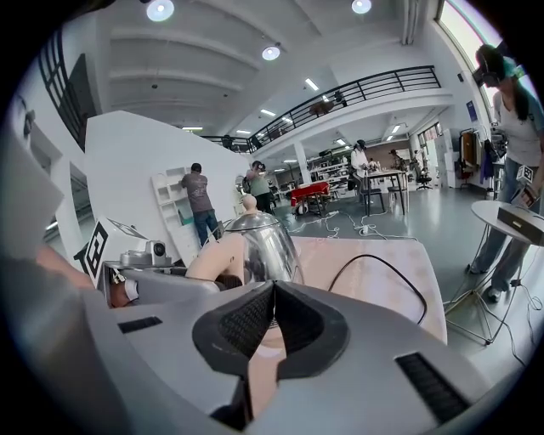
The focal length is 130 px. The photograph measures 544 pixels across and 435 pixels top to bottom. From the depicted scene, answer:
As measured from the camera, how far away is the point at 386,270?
0.813ft

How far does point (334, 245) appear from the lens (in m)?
0.447

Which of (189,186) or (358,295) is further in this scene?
(189,186)

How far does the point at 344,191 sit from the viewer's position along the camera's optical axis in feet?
13.191

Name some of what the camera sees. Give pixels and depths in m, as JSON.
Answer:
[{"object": "kettle", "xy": [265, 241], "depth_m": 0.173}]

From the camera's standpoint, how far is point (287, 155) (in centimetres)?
494.3

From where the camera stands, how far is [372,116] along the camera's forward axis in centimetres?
260.1

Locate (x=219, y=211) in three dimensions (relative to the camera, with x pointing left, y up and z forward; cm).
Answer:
(129.9, 14.5, 294.9)

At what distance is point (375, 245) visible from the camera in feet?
1.166

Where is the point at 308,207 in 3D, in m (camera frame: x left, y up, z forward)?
(-0.980, 0.263, 3.492)

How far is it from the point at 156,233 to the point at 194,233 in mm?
722

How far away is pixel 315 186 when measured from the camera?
110.53 inches

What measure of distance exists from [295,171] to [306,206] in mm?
2276

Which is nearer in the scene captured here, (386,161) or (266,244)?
(266,244)

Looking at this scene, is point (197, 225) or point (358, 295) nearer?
point (358, 295)

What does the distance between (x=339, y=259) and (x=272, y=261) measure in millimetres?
289

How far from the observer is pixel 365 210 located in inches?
95.28

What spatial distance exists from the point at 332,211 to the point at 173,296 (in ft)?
10.976
